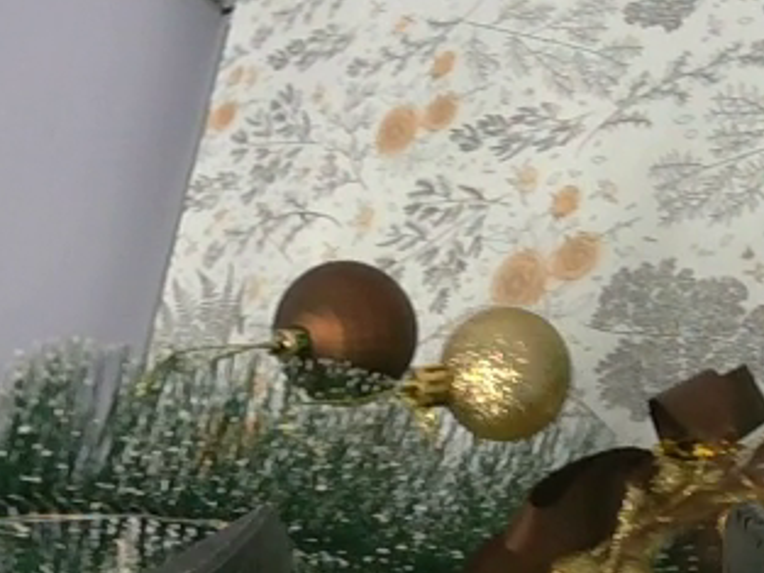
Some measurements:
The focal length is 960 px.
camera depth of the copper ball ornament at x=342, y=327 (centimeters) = 27
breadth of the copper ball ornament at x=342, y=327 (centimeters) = 4
